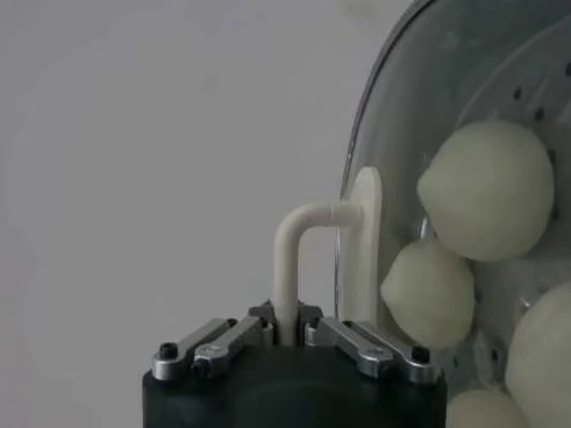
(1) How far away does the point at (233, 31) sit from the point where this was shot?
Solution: 492 mm
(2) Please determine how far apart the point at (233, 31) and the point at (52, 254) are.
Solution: 371 mm
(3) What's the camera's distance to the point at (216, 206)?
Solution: 499 mm
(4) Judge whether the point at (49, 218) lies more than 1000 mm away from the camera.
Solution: No
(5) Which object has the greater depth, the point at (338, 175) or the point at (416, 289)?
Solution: The point at (338, 175)
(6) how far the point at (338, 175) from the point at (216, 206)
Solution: 167 mm
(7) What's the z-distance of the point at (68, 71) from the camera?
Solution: 478 mm
